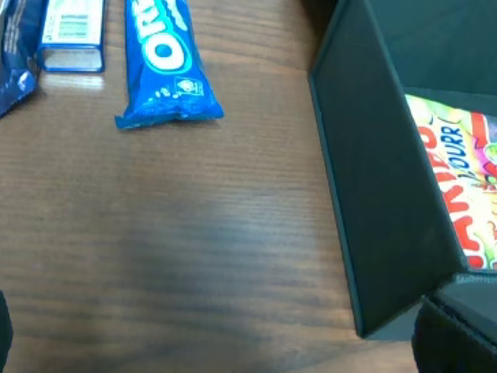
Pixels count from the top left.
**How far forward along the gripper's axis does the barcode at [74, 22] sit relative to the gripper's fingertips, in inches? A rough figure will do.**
About 9 in.

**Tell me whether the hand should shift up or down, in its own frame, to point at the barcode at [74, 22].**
Move up.

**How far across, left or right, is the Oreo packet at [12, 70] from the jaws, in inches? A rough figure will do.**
It comes to 4 in to the left.

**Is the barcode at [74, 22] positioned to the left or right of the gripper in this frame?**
It's left for the barcode at [74, 22].

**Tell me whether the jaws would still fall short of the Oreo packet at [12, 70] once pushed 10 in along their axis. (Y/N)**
N

